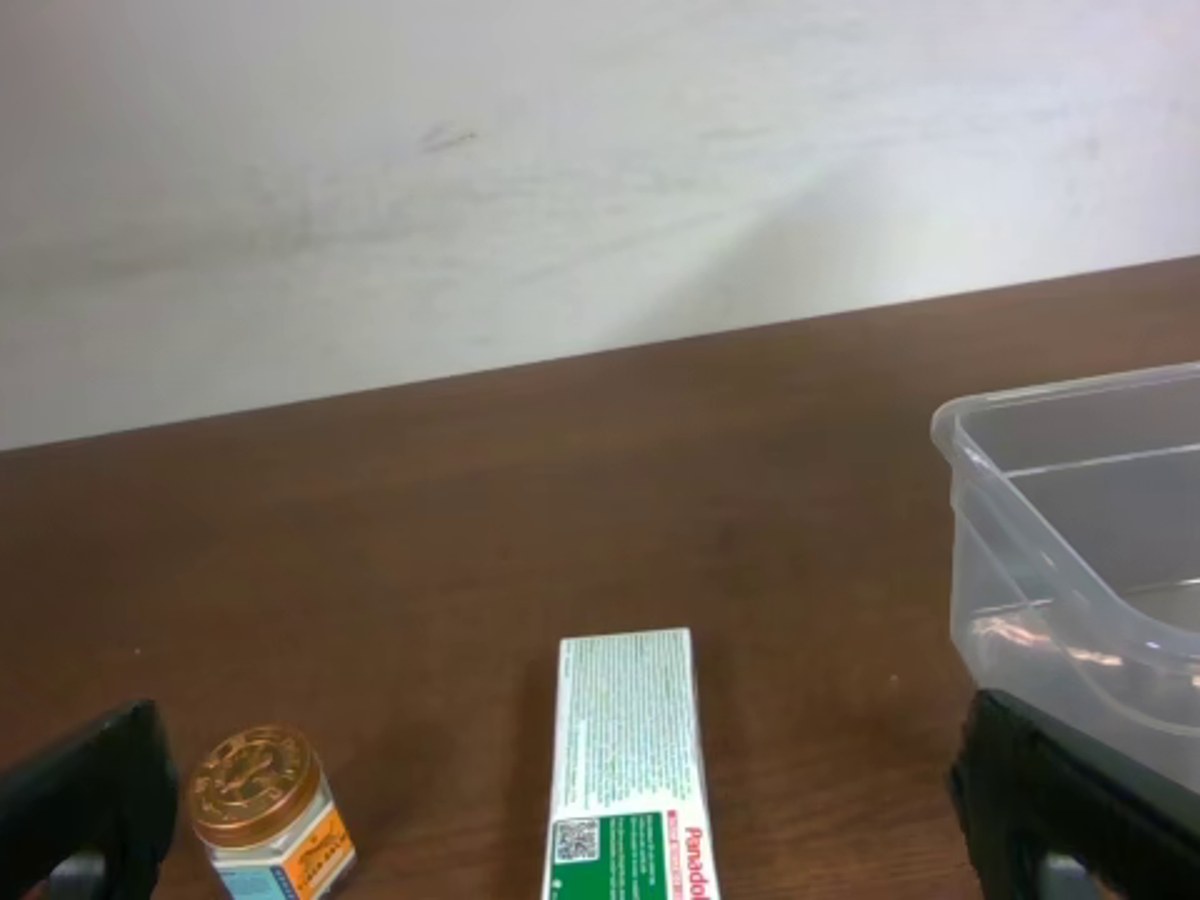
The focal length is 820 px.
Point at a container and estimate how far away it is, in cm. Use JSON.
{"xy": [1161, 488], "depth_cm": 30.6}
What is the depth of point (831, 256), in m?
0.609
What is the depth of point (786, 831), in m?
0.264
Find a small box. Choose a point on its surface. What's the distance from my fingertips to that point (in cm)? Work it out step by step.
Where the fingertips would meet: pixel (563, 739), depth ≈ 9.5 cm
Small box: pixel (628, 811), depth ≈ 24.6 cm
Ahead = object depth − fingertip depth = 24.6 − 9.5 = 15.1 cm
Right of the fingertips ≈ 1.8 cm
Down from the fingertips ≈ 7.6 cm
Distance = √(ahead² + right² + down²) = √(15.1² + 1.8² + 7.6²) = 17.0 cm
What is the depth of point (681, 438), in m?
0.496
